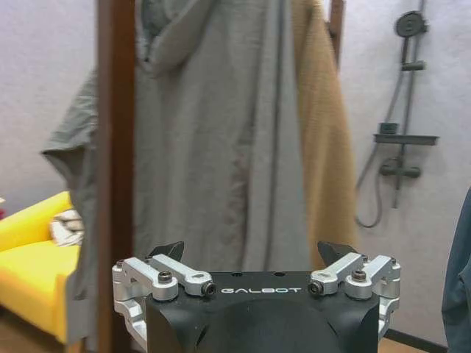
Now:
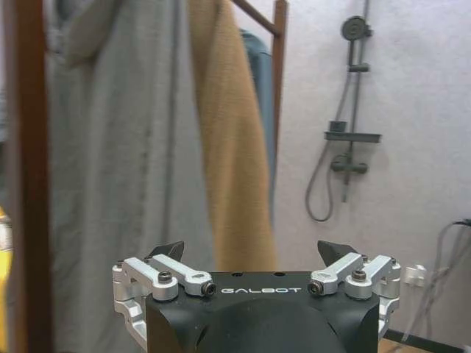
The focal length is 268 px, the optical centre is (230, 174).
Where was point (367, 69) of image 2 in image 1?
[422, 67]
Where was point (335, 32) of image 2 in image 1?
[386, 29]
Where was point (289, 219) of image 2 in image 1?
hidden
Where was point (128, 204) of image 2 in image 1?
[216, 212]
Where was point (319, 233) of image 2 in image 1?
[365, 240]
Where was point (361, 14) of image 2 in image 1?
[417, 9]
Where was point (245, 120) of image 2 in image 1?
[336, 127]
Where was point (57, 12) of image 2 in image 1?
[142, 23]
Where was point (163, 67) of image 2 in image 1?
[267, 76]
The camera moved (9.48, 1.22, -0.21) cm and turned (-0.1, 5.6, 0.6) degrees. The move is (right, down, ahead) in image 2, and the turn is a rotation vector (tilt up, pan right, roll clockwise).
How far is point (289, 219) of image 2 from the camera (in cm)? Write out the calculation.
Same point in image 1: hidden, so can't triangulate
Depth ≈ 166.2 cm
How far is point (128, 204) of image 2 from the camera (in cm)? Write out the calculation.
Same point in image 1: (216, 212)
Lens distortion: small
Without the rotation = (216, 212) rotated by (0.1, -5.6, -0.6) degrees = (190, 212)
Parallax in x = 190 − 128 = 62 px
Pixels from centre = 190 − 230 = -40 px
Depth = (focal length × move right − pixels from centre × move ahead) / parallax = (268 × 9.48 − (-40) × (-0.21)) / 62 = (2540.64 − 8.4) / 62 = 2532.24 / 62 = 40.8 cm
